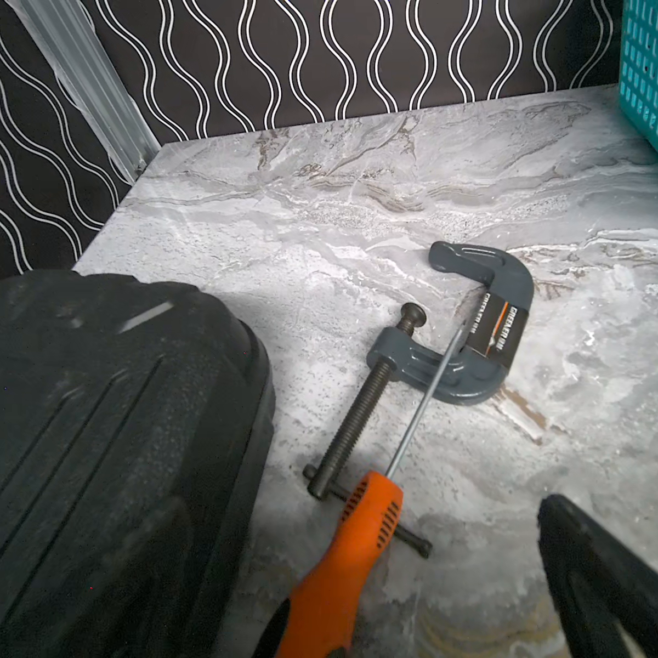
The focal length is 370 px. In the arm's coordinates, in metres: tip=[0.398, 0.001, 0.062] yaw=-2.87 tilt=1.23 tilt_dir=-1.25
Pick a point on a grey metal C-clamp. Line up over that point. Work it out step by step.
Grey metal C-clamp: pixel (511, 278)
Where the gripper would land: (381, 555)
Gap right in the image ~ 0.075 m
Gap up in the image ~ 0.121 m
Image right, in the arm's axes = (cos(yaw), sin(yaw)) = (cos(-2.87), sin(-2.87)) = (-0.963, -0.268)
Image up, in the arm's axes = (-sin(yaw), cos(yaw)) = (0.268, -0.963)
Move = gap right * image right + gap up * image up = 0.075 * (-0.963, -0.268) + 0.121 * (0.268, -0.963) = (-0.040, -0.137) m
Goal = tip + move = (0.398, 0.001) + (-0.040, -0.137) = (0.358, -0.136) m
Distance to move = sqrt((-0.040)**2 + (-0.137)**2) = 0.143 m
Lined up before the move (within 0.02 m)? 0.143 >= 0.02, so no
